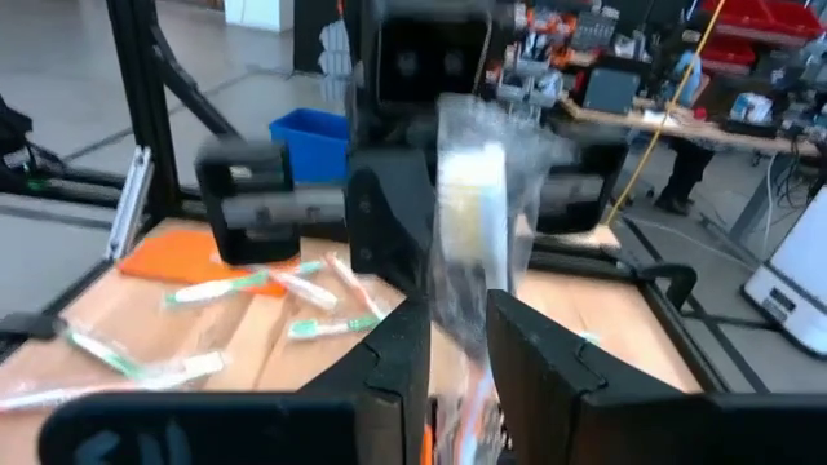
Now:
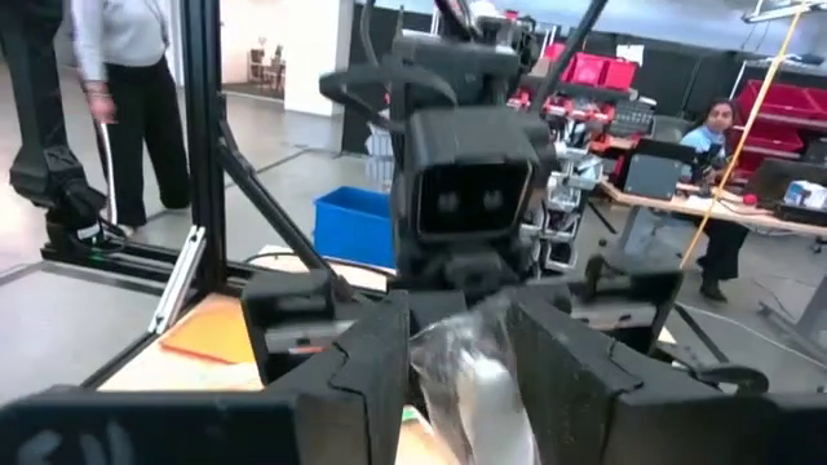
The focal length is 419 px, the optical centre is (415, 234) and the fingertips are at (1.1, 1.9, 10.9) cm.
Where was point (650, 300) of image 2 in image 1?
[599, 172]
